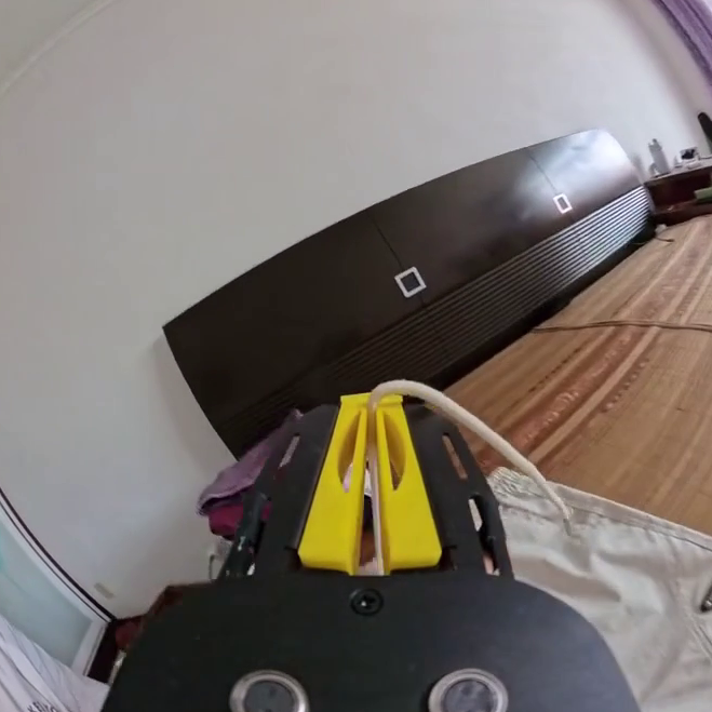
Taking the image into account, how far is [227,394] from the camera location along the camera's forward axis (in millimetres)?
906

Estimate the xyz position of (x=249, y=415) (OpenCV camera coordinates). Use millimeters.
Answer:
(-338, 185, 914)

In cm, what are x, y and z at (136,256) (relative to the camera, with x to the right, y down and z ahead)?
(-72.4, -32.4, 82.2)

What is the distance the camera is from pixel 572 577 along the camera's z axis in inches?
9.13

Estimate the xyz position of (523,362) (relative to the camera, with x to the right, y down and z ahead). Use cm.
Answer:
(47.1, 1.8, 77.5)

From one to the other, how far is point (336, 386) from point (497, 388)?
47.0cm

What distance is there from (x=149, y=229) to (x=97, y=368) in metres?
0.513

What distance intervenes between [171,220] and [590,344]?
1.274m

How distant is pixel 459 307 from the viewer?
93.5cm

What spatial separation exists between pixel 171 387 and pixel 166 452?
0.241 metres

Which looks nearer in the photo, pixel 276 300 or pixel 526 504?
pixel 526 504

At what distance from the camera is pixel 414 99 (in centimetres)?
87.0

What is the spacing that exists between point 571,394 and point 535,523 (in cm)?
32.2

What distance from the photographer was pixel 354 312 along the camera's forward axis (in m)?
0.917

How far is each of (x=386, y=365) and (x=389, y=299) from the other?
20.3 centimetres

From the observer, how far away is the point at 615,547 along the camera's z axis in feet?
0.755

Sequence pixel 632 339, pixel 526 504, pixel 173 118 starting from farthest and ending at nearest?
1. pixel 173 118
2. pixel 632 339
3. pixel 526 504

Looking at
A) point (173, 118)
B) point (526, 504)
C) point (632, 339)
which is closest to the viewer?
point (526, 504)

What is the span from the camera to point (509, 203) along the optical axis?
36.44 inches

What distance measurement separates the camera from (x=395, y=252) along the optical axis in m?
0.914

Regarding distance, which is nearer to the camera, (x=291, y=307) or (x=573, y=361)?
(x=573, y=361)

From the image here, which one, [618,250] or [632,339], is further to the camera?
[618,250]

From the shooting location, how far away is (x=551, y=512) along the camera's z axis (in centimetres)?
32.8
